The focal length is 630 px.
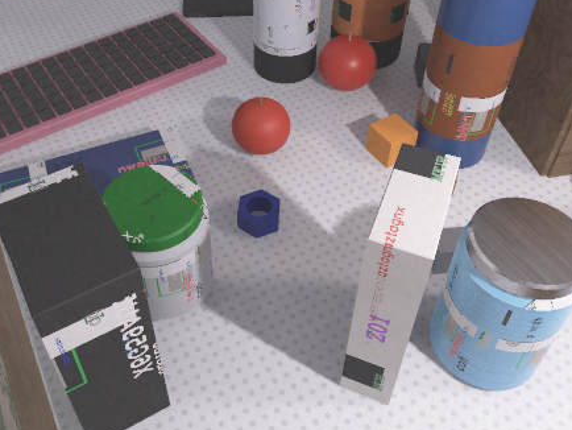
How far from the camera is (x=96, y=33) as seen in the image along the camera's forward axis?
2.660 ft

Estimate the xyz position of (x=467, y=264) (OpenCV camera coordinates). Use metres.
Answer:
(0.119, 0.032, 0.441)

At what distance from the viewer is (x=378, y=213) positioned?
0.382 m

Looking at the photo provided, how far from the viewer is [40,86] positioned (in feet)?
2.324

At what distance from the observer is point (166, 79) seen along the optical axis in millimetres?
728

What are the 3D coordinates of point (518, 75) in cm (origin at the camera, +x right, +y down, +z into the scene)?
(23.6, -14.3, 66.1)

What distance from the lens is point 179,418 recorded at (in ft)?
1.590

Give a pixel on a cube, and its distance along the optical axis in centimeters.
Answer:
[389,139], 63.9 centimeters

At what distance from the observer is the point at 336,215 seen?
618 mm

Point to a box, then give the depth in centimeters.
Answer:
(85,300), 34.8 centimeters

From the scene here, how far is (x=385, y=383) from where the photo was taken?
47.8cm

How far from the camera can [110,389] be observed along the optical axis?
42.7cm

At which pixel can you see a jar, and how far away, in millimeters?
(509,292), 422 millimeters

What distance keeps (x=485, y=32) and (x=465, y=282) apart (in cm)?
22.5
